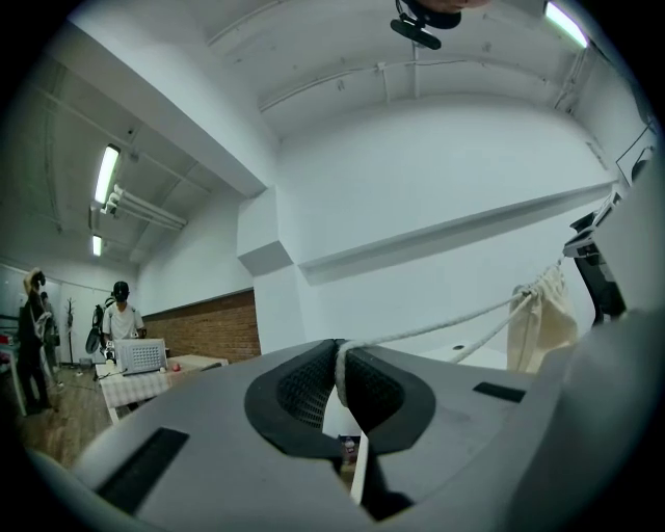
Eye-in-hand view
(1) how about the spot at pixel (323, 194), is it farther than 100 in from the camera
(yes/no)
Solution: No.
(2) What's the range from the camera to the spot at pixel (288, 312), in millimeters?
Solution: About 1063 mm.
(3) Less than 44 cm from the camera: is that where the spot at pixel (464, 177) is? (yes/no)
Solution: No.
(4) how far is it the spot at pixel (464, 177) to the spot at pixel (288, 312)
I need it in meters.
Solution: About 1.679 m.
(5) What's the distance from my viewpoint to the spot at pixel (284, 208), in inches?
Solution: About 47.0 in.
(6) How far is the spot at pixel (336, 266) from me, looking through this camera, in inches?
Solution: About 48.4 in.
